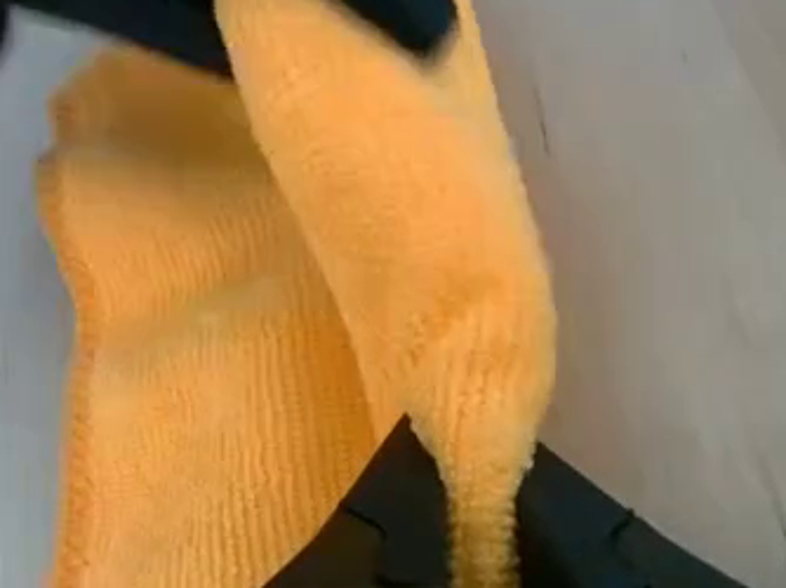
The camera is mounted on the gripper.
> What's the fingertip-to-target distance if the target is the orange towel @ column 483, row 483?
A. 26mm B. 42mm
A. 26mm
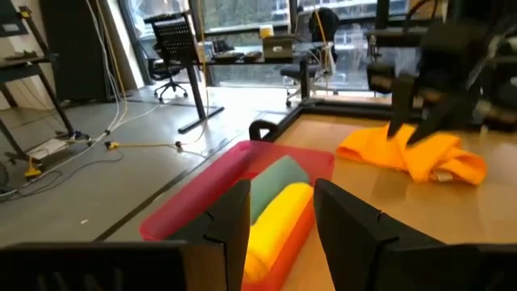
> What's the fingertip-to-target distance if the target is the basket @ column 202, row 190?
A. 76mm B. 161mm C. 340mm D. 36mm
C. 340mm
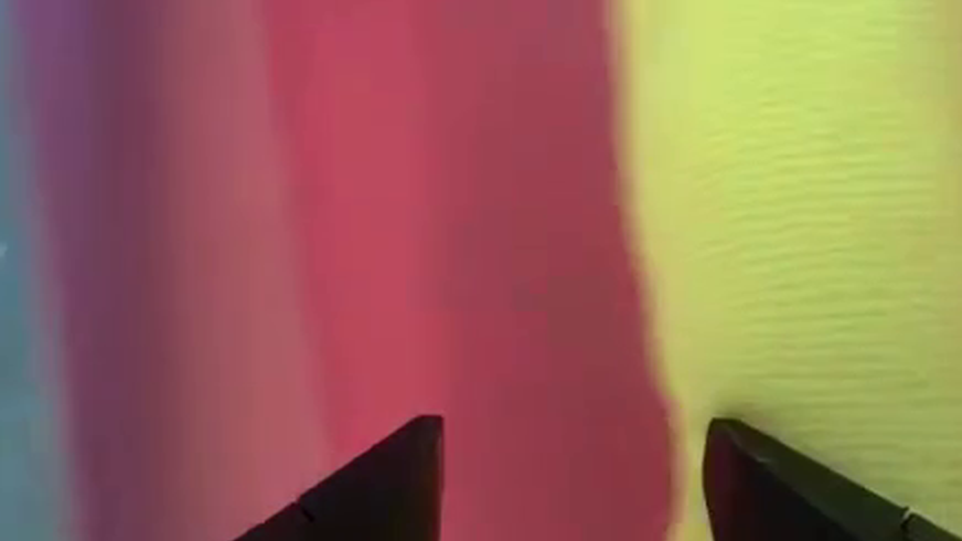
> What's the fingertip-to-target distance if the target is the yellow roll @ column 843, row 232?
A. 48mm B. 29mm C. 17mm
A. 48mm
